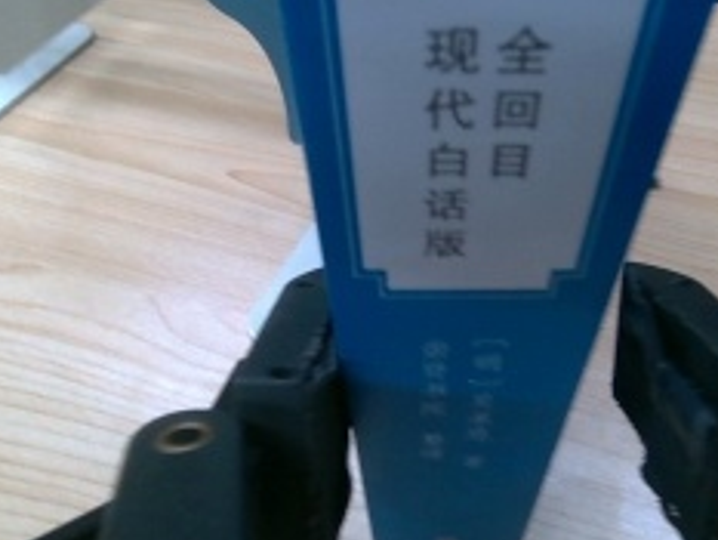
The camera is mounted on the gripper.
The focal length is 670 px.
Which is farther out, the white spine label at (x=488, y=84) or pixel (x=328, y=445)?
pixel (x=328, y=445)
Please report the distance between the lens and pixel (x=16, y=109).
300 mm
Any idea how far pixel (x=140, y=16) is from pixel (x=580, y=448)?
293 mm
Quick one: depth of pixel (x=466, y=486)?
88 mm
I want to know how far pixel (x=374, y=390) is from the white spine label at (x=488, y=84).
35 mm
